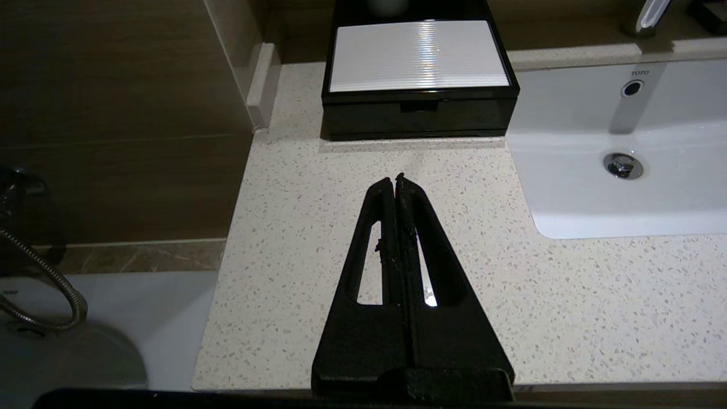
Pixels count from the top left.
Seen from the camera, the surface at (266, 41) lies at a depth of 53.4 centimeters.
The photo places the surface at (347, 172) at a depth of 42.5 centimeters.
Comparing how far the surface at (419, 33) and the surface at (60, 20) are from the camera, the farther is the surface at (419, 33).
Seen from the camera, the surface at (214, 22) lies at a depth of 36.1 centimeters.
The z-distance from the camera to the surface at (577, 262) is 34.2 centimeters.
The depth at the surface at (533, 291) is 32.9 centimeters.
